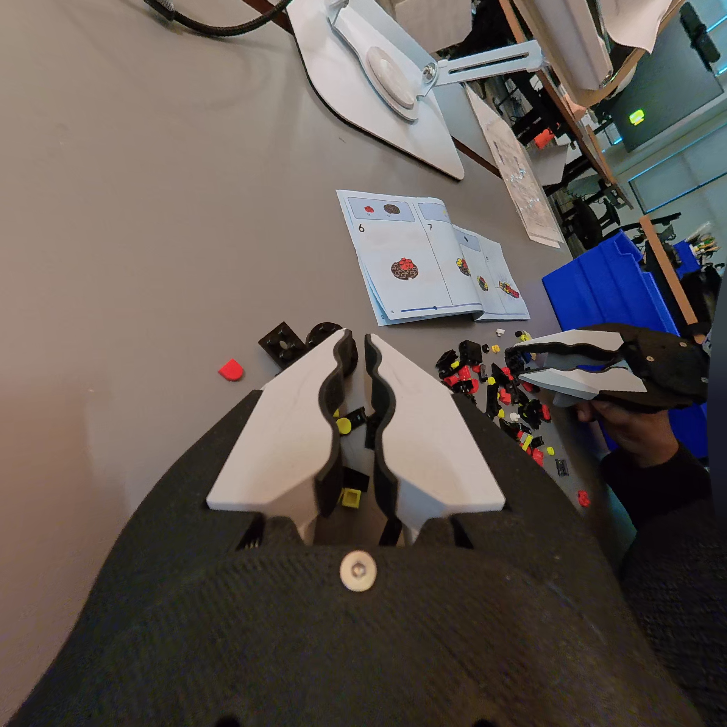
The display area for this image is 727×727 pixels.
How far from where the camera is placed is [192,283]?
13.1cm

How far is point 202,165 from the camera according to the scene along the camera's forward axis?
0.151 meters

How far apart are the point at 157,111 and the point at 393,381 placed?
0.562 feet

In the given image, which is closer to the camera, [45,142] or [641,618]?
[45,142]

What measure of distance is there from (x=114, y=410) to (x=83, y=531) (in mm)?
36

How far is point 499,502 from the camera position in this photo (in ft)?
0.213

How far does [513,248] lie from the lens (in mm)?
423

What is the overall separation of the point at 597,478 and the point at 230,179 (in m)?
0.462

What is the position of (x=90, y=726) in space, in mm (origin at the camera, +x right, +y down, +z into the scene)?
(-32, 43, 36)

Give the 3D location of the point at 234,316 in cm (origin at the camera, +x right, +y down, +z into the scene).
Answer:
(-5.9, -2.1, 13.9)

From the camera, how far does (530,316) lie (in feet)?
1.260

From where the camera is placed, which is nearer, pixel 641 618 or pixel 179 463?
pixel 179 463

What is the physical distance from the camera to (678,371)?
0.907 ft

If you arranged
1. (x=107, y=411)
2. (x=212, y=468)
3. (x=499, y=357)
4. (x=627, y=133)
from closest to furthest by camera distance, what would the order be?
(x=212, y=468)
(x=107, y=411)
(x=499, y=357)
(x=627, y=133)

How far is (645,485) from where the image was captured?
12.57 inches

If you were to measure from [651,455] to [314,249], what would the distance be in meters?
0.383

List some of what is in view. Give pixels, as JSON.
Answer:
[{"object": "black cable", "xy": [221, 31]}]

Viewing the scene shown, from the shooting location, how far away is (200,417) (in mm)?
118
